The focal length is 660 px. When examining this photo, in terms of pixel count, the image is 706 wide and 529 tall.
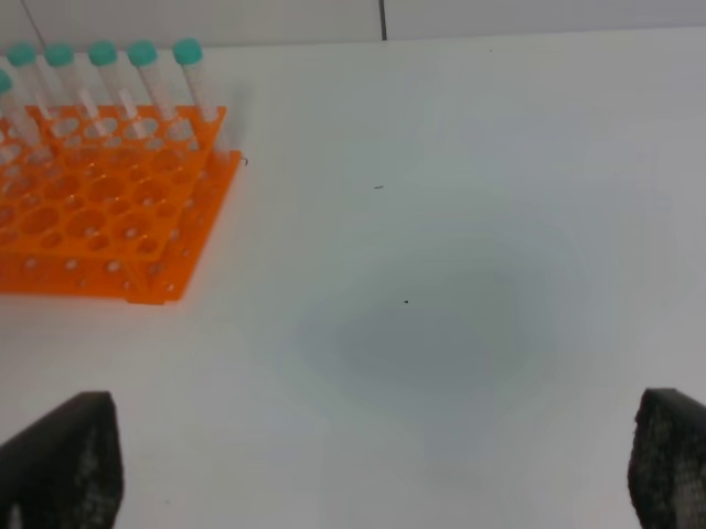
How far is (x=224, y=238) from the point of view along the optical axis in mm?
528

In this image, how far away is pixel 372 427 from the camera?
40.5cm

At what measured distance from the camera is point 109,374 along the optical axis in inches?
17.90

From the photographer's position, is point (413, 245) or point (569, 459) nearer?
point (569, 459)

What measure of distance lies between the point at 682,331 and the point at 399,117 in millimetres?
302

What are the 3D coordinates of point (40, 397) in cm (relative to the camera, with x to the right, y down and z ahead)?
(-20.7, 8.6, 44.9)

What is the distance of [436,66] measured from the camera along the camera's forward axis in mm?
652

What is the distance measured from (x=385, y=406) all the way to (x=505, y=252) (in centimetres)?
15.1

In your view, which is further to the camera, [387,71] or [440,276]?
[387,71]

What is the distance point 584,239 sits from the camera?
48.3 cm

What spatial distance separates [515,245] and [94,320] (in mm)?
313

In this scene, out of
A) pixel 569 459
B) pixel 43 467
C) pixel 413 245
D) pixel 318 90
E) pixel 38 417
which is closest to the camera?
pixel 43 467

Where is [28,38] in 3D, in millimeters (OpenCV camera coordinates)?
(-365, -261, 760)

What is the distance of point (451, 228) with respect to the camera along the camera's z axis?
50.6 centimetres

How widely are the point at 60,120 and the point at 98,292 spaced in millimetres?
174

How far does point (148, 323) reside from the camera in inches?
18.90

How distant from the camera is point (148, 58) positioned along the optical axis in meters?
0.510
